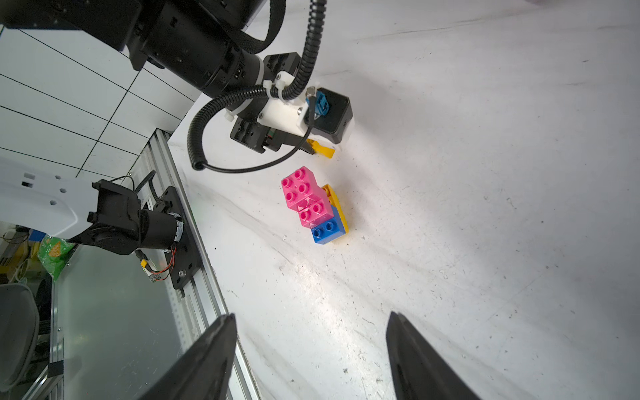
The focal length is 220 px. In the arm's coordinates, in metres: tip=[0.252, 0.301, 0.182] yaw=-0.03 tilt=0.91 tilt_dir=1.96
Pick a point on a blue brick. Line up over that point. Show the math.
Blue brick: pixel (330, 229)
Where the gripper would land: (384, 303)
Gap right in the picture ≈ -0.042 m
Gap up in the picture ≈ 0.068 m
Picture right, in the arm's axes = (cos(yaw), sin(yaw)) = (cos(-0.03), sin(-0.03)) = (1.000, -0.030)
Picture up, in the arm's axes = (-sin(yaw), cos(yaw)) = (0.030, 1.000)
Move = gap right * picture right + gap up * picture up = -0.042 * (1.000, -0.030) + 0.068 * (0.030, 1.000) = (-0.040, 0.069) m
New position = tip + move = (0.252, 0.301) + (-0.040, 0.069) = (0.212, 0.370) m
Distance to move = sqrt((-0.040)^2 + 0.069^2) = 0.080 m
Lined up to begin with (within 0.02 m)? 0.080 >= 0.02, so no
